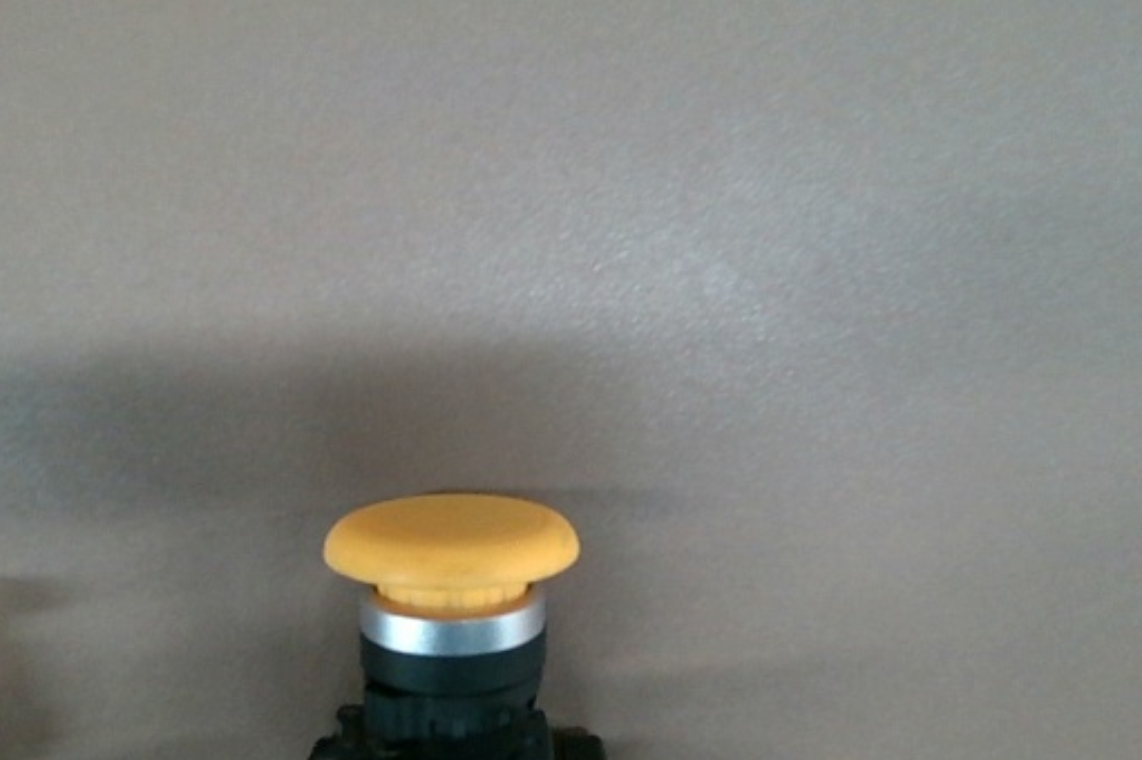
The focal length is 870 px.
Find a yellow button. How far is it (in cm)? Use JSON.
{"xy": [457, 555], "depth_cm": 13.0}
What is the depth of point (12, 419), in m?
0.150
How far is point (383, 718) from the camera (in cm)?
13.6
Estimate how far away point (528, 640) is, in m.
0.136
